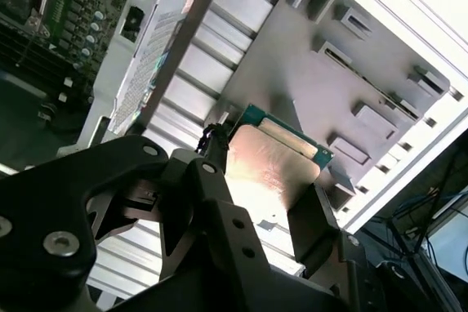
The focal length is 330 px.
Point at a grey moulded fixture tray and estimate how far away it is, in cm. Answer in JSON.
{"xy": [329, 71], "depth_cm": 36.5}
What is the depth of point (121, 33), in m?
0.20
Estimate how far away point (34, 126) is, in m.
0.32
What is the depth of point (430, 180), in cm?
139.0
